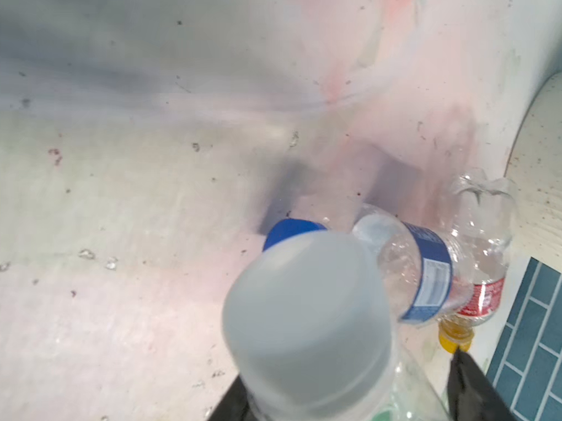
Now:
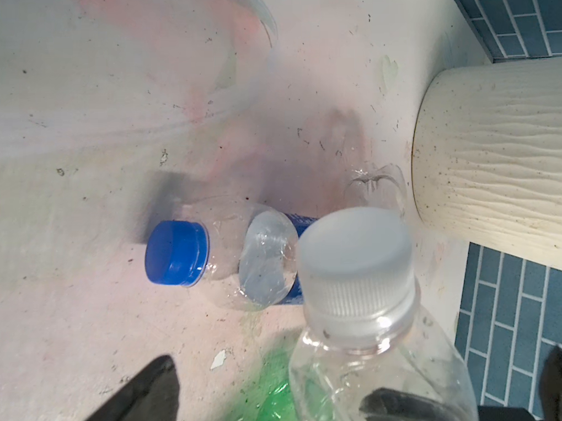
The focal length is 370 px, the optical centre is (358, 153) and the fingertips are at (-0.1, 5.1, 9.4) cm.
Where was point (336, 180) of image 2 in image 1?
[440, 183]
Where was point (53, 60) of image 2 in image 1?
[210, 12]
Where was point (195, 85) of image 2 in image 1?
[338, 60]
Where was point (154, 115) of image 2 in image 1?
[293, 91]
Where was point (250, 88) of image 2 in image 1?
[387, 70]
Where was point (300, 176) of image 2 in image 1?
[409, 175]
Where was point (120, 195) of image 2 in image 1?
[247, 179]
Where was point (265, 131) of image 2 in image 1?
[389, 122]
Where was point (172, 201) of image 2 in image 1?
[292, 191]
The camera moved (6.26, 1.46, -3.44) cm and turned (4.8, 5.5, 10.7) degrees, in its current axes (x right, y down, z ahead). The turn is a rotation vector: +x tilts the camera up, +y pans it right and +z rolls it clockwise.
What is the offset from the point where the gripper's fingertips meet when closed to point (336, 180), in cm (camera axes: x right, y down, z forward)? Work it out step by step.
Match in image 1: (440, 183)
Lens distortion: small
Corrected for the turn = (440, 183) rotated by (-4.8, -5.5, -10.7) degrees = (411, 201)
Disparity in x = 411 − 336 = 75 px
Pixels from centre = 411 − 358 = 53 px
Depth = (focal length × move right − pixels from centre × move ahead) / disparity = (370 × 6.26 − 53 × (-3.44)) / 75 = (2316.2 − (-182.32)) / 75 = 2498.52 / 75 = 33.3 cm
Right of the camera ≈ -1.9 cm
Down from the camera ≈ 2.2 cm
Offset = (right, down, depth) − fingertips = (-1.9, 2.2, 33.3) − (-0.1, 5.1, 9.4) = (-1.8, -2.9, 23.9) cm
Would closing now pinch that exact spot? no
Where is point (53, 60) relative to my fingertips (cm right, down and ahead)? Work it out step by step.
Match in image 1: (210, 12)
Lens distortion: small
Corrected for the turn = (210, 12) rotated by (-4.8, -5.5, -10.7) degrees = (150, 74)
Disparity in x = 150 − 53 = 97 px
Pixels from centre = 150 − 358 = -208 px
Depth = (focal length × move right − pixels from centre × move ahead) / disparity = (370 × 6.26 − (-208) × (-3.44)) / 97 = (2316.2 − 715.52) / 97 = 1600.68 / 97 = 16.5 cm
Right of the camera ≈ -13.5 cm
Down from the camera ≈ -4.0 cm
Offset = (right, down, depth) − fingertips = (-13.5, -4.0, 16.5) − (-0.1, 5.1, 9.4) = (-13.4, -9.1, 7.1) cm
Would closing now pinch that exact spot? no
